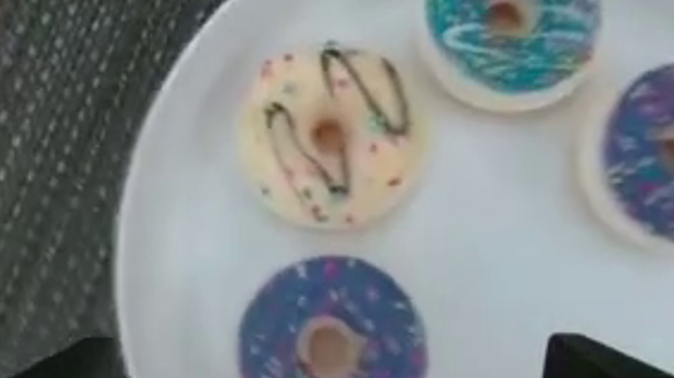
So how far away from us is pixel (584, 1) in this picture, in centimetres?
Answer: approx. 20.9 centimetres
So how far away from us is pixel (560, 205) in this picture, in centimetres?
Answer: approx. 21.3 centimetres
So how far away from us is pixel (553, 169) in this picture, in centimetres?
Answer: approx. 21.4 centimetres
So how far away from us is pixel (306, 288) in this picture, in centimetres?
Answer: approx. 19.3 centimetres
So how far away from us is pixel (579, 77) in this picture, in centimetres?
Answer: approx. 20.5 centimetres
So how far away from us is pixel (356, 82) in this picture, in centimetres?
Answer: approx. 20.4 centimetres
